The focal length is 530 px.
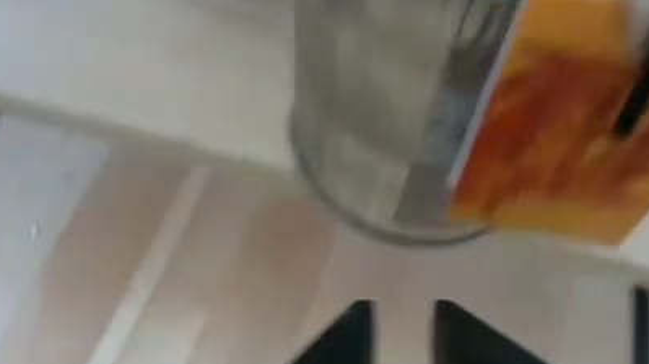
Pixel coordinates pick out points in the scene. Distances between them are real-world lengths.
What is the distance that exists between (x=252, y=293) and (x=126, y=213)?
0.283 ft

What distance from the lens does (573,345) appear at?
28.3cm

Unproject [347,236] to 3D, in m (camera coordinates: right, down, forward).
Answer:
(0.013, 0.032, 0.306)

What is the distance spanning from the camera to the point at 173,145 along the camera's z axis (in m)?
0.156

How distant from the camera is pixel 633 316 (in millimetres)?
294

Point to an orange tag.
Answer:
(574, 121)

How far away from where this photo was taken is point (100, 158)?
31.9 centimetres

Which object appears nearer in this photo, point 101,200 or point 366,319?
point 366,319

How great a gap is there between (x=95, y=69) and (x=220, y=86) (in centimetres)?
3.8

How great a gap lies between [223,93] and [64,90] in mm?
46

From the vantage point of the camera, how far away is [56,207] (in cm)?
30.1

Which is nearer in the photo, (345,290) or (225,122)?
(225,122)

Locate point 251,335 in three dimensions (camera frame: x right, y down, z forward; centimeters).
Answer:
(-3.8, 8.1, 27.4)

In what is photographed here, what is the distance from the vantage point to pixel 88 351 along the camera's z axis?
0.263 metres

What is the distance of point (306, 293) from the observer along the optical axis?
0.287 m

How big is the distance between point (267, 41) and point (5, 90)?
0.256 ft

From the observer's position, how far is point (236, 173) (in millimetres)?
157

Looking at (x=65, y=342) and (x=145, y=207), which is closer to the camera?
(x=65, y=342)
